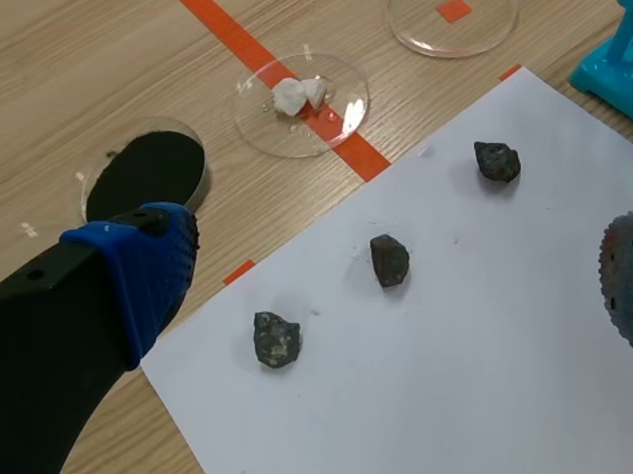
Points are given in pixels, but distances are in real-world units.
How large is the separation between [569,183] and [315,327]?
6.52 inches

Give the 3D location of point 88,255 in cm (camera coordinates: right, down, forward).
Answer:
(-3.7, 0.3, 8.6)

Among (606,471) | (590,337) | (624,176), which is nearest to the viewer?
(606,471)

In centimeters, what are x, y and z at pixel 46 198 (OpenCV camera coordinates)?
(-17.5, -2.5, 34.6)

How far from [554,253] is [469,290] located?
5.1 cm

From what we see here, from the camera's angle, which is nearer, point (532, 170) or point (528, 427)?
point (528, 427)

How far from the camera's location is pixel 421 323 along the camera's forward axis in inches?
10.64

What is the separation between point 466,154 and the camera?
313mm

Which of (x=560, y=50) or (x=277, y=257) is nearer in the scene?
(x=277, y=257)

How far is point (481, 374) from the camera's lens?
0.834 feet

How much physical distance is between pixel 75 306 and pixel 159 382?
8.25 inches

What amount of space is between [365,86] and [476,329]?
17.8cm

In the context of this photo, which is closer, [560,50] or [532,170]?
[532,170]

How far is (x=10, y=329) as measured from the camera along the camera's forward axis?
0.071 metres

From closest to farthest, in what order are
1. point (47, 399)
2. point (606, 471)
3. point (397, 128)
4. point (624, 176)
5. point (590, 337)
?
point (47, 399)
point (606, 471)
point (590, 337)
point (624, 176)
point (397, 128)

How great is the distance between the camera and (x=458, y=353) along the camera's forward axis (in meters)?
0.261

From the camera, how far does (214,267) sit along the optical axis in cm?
30.4

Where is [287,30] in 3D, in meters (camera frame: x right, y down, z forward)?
(-0.021, -0.153, 0.385)

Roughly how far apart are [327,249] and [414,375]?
84 mm

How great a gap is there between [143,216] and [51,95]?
1.125 feet

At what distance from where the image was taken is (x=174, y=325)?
0.291 metres

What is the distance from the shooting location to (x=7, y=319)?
7.1cm

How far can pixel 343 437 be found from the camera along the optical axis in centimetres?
25.1
